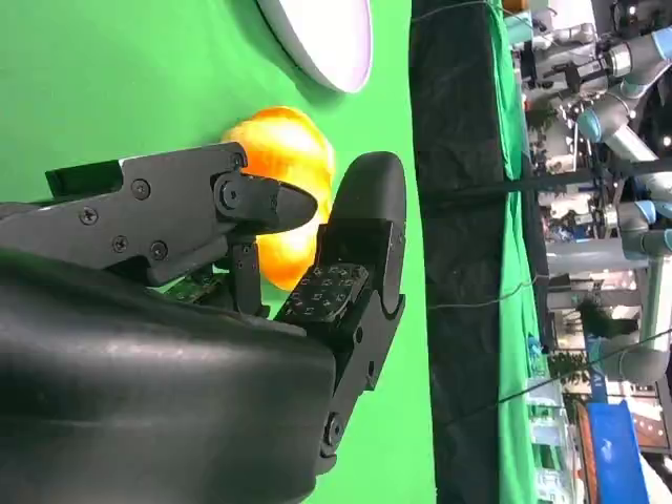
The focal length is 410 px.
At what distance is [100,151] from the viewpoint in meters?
0.148

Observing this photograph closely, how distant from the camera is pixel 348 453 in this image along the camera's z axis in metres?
0.292

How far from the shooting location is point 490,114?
3.146 ft

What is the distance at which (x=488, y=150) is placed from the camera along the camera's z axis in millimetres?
957

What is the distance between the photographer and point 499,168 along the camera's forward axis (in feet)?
3.124

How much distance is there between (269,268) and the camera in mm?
198

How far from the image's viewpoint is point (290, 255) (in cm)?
20.4

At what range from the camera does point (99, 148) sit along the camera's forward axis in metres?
0.148
